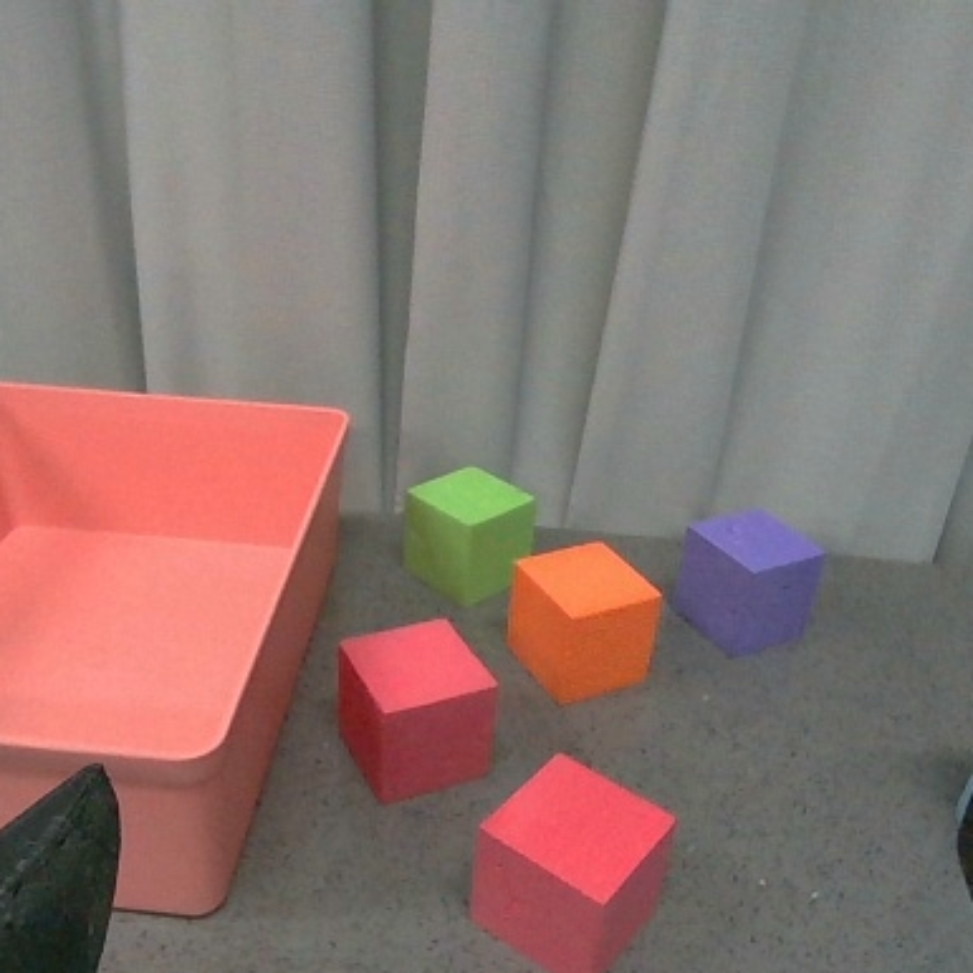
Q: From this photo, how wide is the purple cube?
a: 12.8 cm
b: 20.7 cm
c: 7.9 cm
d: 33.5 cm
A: c
